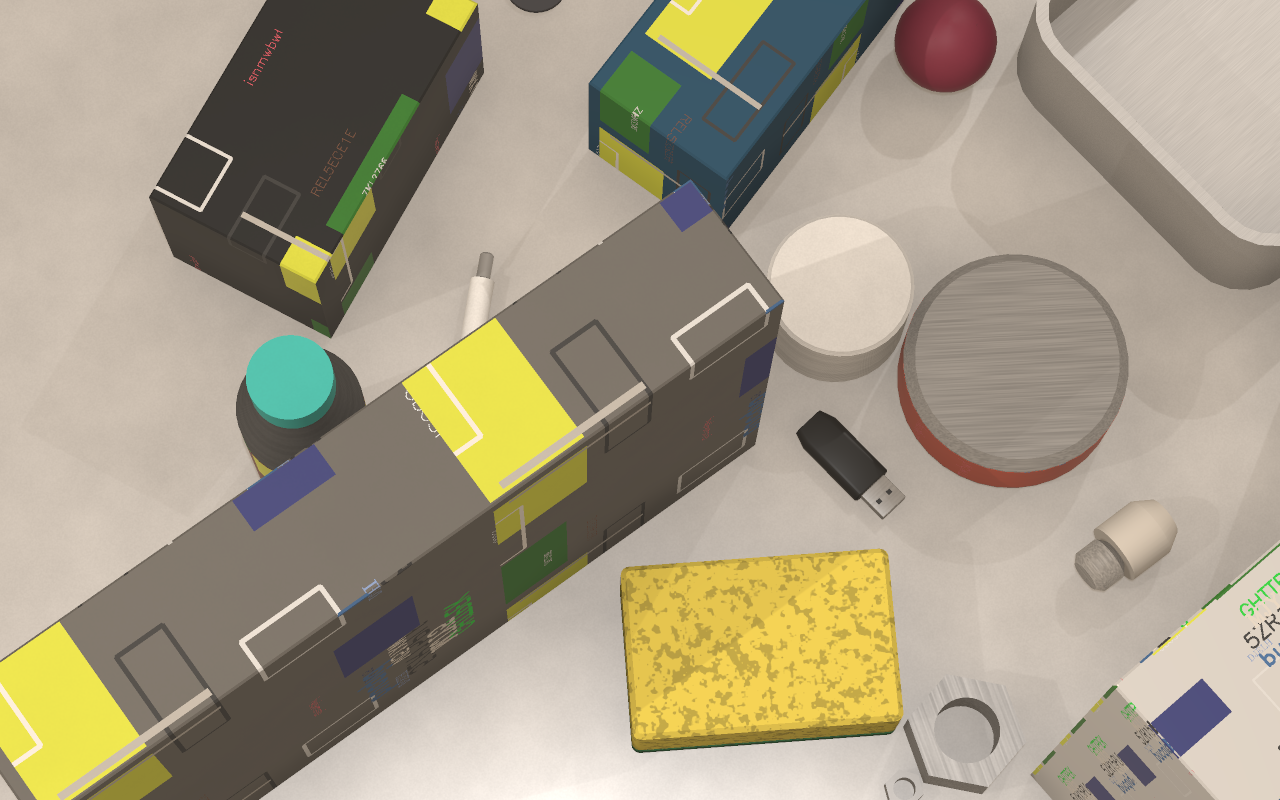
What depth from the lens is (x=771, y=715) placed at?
1.22 m

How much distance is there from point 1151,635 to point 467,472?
0.32m

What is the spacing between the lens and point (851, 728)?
1.23m

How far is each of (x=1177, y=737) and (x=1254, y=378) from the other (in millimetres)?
276

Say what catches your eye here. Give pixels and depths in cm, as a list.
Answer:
- can (1012, 370): 124.9 cm
- ball (945, 43): 127.8 cm

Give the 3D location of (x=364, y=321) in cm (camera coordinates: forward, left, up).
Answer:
(128.7, 10.6, 3.0)

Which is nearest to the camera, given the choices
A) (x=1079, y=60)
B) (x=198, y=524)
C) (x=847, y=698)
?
(x=198, y=524)

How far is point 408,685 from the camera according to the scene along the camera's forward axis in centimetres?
123.7

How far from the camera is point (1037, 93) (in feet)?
4.26

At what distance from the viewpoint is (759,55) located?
1.23 metres

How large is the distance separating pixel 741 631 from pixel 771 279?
13.4 centimetres

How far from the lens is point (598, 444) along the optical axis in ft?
3.57

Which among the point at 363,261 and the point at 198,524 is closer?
the point at 198,524

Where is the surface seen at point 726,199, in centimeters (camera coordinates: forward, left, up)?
(124.9, -3.2, 7.5)

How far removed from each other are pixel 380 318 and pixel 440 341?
0.03m

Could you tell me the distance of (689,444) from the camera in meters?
1.19

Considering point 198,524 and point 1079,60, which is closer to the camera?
point 198,524

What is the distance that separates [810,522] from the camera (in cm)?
127.0
